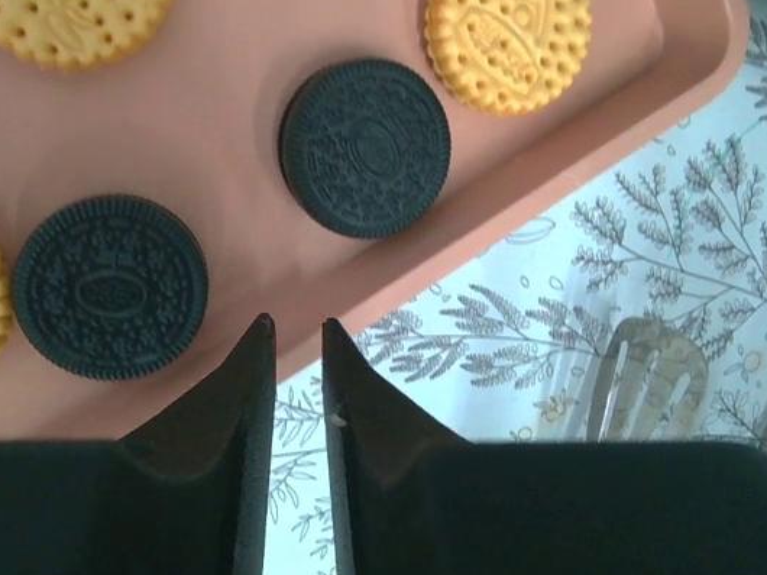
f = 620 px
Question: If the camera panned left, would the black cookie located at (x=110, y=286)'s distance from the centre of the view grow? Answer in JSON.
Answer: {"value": "no"}

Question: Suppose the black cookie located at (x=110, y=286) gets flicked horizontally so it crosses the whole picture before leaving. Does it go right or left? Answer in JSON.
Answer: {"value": "right"}

